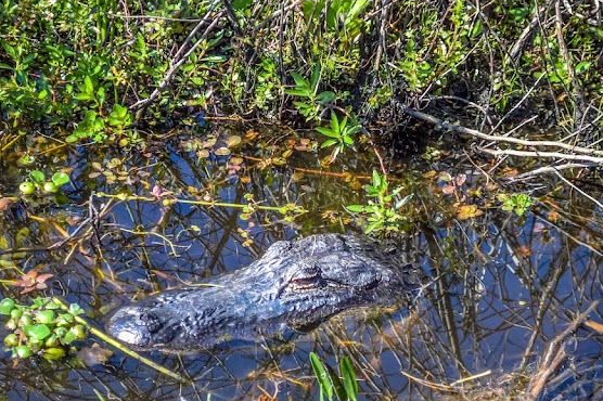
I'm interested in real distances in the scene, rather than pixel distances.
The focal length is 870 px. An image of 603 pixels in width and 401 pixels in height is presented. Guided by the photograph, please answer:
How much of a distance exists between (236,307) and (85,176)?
145cm

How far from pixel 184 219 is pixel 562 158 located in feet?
6.21

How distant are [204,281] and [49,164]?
1.33 metres

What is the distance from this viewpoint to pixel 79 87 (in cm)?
453

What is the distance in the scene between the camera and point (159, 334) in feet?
10.9

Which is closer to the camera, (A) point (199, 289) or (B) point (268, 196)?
(A) point (199, 289)

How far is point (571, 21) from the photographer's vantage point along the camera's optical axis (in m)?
4.65

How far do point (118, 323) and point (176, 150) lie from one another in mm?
1579

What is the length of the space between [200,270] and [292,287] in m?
0.55

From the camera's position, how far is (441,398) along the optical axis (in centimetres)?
316

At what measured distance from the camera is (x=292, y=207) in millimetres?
4414

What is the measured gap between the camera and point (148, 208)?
433cm

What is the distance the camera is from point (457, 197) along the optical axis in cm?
443

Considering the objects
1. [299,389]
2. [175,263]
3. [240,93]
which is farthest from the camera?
[240,93]

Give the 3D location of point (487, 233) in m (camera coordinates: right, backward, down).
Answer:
(0.90, -4.20, 0.16)

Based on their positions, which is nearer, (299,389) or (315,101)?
(299,389)

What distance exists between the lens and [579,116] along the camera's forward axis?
4.44m

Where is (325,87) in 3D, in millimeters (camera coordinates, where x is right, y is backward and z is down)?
(134, -4778, -615)

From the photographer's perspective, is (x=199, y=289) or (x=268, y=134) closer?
(x=199, y=289)

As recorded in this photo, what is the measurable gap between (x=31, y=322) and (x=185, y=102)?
190 centimetres

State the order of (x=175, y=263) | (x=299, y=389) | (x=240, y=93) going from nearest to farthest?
(x=299, y=389) → (x=175, y=263) → (x=240, y=93)

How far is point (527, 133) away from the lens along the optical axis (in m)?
4.85

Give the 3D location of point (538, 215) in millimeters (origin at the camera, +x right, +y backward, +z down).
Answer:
(1182, -4314, 74)
